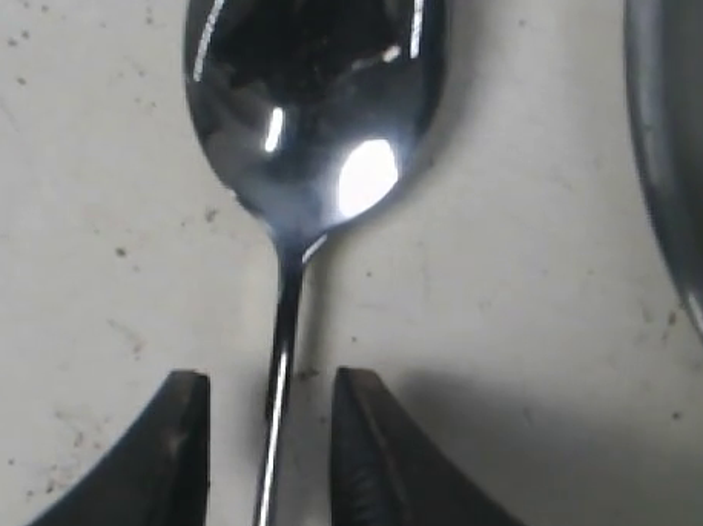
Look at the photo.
Prompt: How far does the spoon sit from the gripper fingertips? Answer in a sentence.
Response: The Euclidean distance from the gripper fingertips to the spoon is 5.8 cm.

